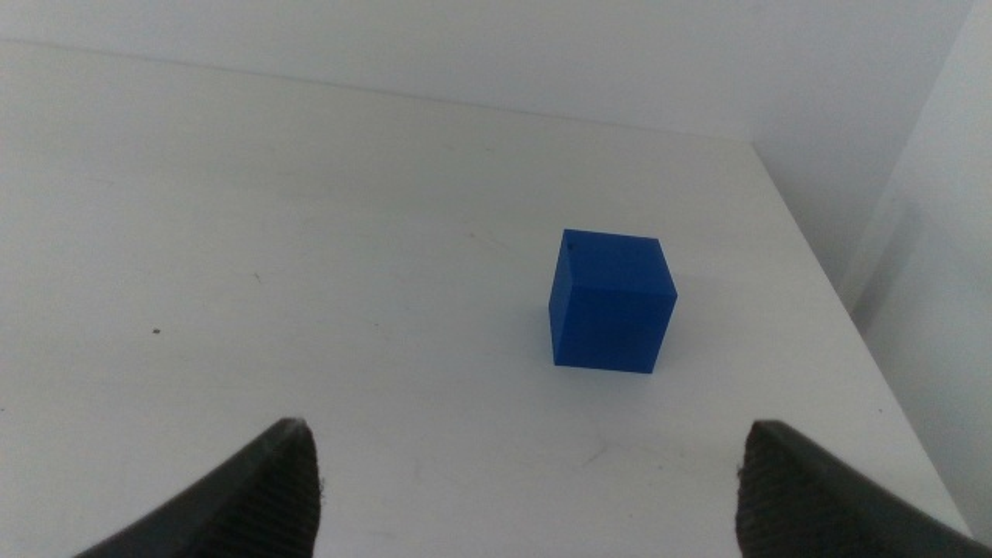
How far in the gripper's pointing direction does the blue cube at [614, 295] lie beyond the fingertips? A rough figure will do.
The fingertips would draw even with the blue cube at [614, 295] after a forward move of 0.21 meters.
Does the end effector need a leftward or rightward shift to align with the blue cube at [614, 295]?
The blue cube at [614, 295] is positioned to the gripper's right.
